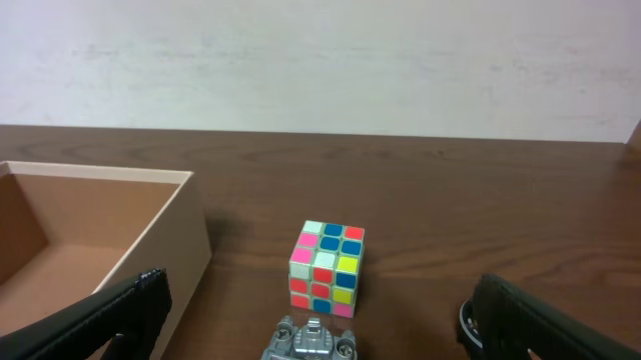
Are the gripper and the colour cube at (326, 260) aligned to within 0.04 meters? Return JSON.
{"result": false}
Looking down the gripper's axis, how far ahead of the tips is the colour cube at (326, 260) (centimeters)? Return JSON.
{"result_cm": 13.7}
